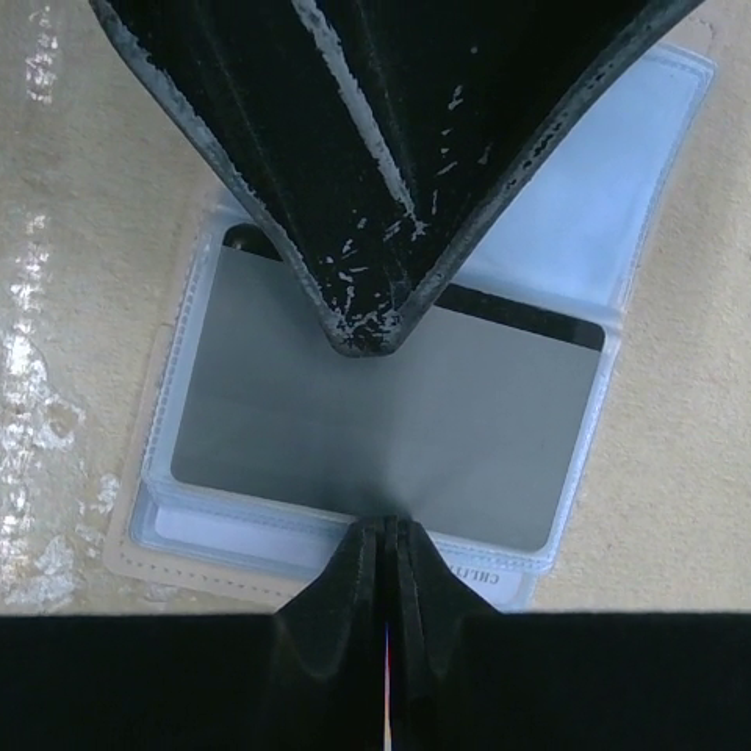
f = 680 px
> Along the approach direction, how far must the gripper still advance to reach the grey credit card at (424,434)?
About 0.8 inches, forward only.
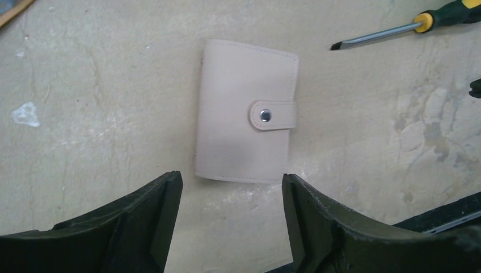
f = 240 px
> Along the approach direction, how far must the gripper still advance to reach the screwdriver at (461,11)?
About 6.5 inches, forward only.
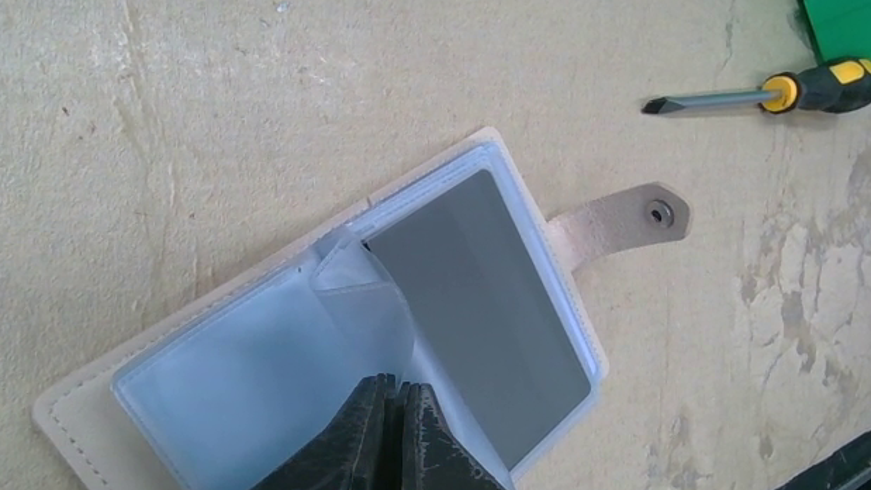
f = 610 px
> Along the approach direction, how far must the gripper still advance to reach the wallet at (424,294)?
About 1.7 inches, forward only.
